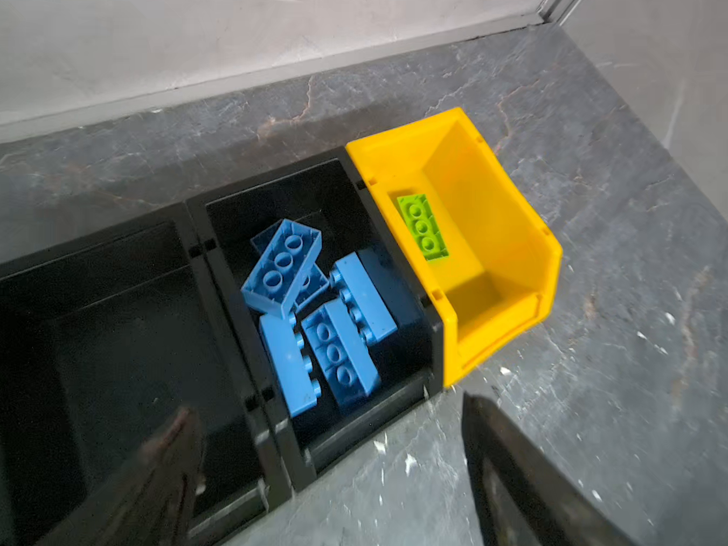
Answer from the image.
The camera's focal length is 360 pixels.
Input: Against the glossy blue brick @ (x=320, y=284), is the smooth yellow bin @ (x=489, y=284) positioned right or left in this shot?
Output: right
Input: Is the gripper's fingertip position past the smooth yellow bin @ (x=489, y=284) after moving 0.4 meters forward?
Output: yes
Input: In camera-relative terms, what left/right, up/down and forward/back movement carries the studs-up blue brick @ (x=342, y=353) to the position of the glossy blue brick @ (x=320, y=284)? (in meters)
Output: left: 0.017 meters / up: 0.042 meters / forward: 0.030 meters
